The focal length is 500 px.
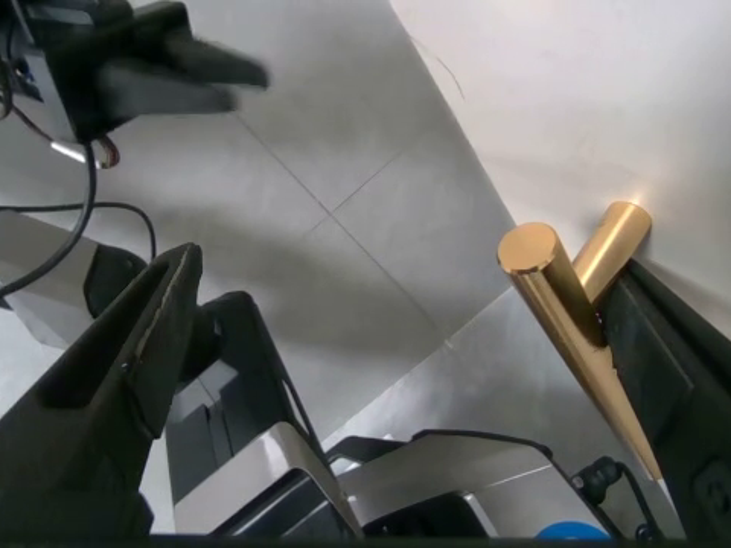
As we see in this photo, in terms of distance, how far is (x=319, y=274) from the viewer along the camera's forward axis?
0.751 meters

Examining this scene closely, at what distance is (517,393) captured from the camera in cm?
81.5

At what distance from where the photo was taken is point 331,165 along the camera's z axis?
0.656 m

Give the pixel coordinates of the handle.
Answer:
(571,305)

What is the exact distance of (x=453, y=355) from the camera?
91.5 centimetres

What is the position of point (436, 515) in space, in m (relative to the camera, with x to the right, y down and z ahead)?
(0.091, 0.311, 0.640)

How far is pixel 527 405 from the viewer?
0.795m

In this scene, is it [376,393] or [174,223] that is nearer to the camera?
[174,223]

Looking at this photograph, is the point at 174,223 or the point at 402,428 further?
the point at 402,428

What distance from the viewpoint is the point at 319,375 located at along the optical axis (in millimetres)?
871

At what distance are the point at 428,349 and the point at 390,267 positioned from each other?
8.34 inches

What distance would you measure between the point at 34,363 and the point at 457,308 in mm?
670

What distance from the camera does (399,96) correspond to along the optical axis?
63.9 centimetres

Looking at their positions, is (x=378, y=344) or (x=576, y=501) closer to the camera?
(x=576, y=501)

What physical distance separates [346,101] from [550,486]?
1.697ft

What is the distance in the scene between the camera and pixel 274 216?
26.45 inches

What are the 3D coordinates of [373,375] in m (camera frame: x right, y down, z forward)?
(0.016, 0.185, 0.910)

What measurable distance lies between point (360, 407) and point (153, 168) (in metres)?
0.580
